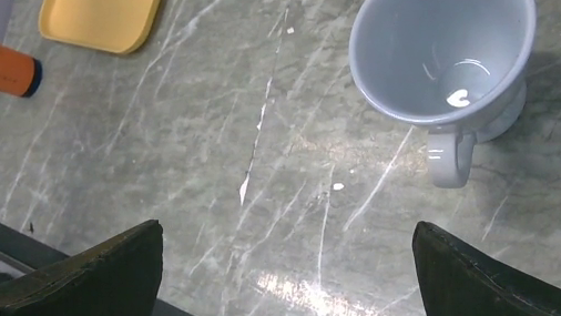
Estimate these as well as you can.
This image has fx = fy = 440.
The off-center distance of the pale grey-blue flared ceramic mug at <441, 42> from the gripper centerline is nine centimetres right.
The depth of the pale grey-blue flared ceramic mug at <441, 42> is twenty-five centimetres.
